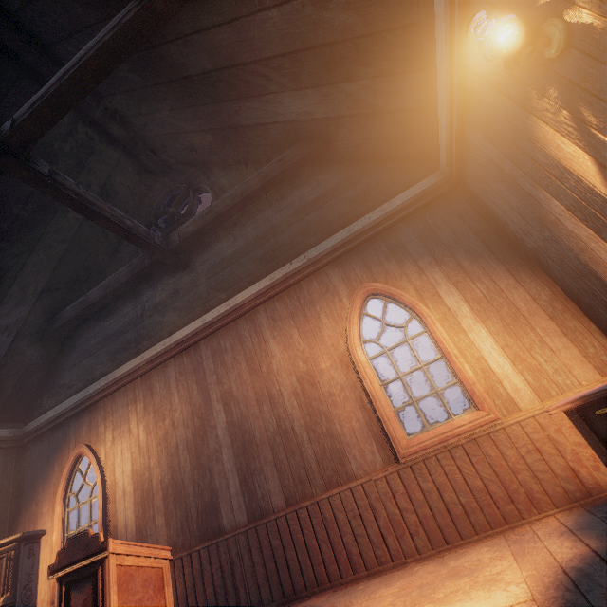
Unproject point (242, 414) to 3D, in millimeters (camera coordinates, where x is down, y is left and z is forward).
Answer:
(1690, 928, 4602)

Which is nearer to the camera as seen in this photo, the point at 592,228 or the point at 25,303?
the point at 592,228

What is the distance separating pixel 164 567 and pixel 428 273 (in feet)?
14.0

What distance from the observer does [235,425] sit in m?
4.59

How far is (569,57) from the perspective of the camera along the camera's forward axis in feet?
6.49

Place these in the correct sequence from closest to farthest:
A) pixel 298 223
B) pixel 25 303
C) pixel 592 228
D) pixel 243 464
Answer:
pixel 592 228 → pixel 243 464 → pixel 298 223 → pixel 25 303

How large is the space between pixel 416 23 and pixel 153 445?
6731 millimetres

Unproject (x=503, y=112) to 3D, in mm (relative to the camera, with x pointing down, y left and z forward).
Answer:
(-1769, -1848, 2809)

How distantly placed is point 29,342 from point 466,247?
8616 mm

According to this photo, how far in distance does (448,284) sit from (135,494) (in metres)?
5.79

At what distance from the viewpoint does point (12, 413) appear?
260 inches

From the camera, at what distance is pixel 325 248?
4.89 m

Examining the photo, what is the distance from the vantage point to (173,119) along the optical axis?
6074 millimetres

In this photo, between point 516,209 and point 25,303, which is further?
point 25,303

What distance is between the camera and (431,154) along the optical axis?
4.63 metres

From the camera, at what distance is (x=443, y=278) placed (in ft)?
13.3

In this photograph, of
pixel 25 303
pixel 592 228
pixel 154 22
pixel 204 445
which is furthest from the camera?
pixel 25 303

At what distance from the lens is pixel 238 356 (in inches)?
197

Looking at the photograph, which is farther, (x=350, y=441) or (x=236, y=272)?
(x=236, y=272)

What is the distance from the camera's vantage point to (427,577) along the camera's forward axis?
8.82 feet

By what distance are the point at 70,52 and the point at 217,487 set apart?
25.1 feet

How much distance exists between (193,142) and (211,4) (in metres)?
3.17

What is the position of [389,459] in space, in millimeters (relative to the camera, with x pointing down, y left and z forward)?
(1852, -1019, 3604)
